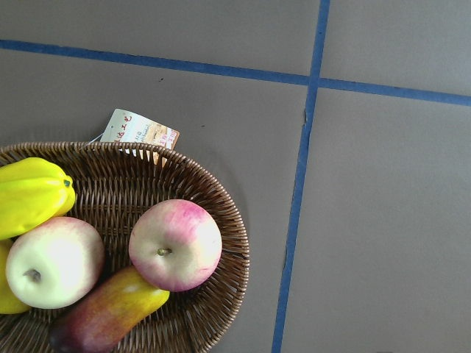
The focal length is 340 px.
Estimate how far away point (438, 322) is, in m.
0.372
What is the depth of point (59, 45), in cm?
35.3
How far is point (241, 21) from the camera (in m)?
0.351
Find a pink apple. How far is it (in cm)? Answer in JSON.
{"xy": [175, 243], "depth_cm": 28.3}
